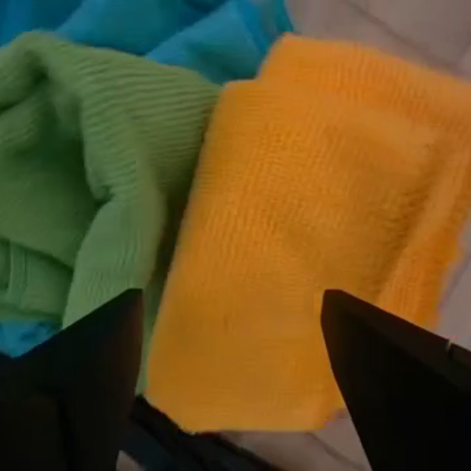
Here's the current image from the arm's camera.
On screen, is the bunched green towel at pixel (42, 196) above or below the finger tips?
The bunched green towel at pixel (42, 196) appears above the finger tips in the picture.

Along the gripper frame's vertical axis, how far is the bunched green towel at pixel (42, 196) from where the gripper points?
I'd say 22mm up.

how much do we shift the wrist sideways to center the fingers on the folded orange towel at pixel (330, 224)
Looks like 30mm to the right.

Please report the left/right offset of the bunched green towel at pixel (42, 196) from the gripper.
61mm to the left or so.

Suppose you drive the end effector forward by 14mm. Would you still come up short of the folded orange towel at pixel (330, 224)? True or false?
True.

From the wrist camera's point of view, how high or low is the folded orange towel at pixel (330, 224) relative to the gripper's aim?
Shift 15mm up to line up.

